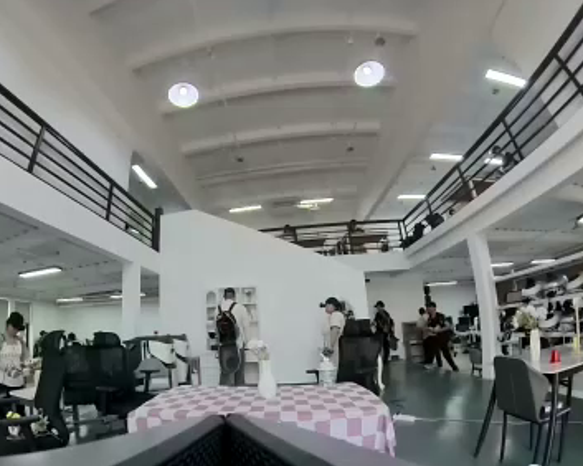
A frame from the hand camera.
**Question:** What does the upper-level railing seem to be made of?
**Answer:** It seems to be made of metal.

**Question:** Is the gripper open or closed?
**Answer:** I can't tell, because no gripper jaws are clearly visible in the photo.

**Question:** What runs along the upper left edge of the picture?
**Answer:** A black railing

**Question:** Distance from camera to the point at (x=369, y=258): does it exceed 9m? (yes/no)
**Answer:** No

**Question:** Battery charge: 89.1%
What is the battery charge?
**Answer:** 89.1%

**Question:** which one closer to camera, the point at (x=156, y=250) or the point at (x=367, y=250)?
**Answer:** The point at (x=156, y=250)

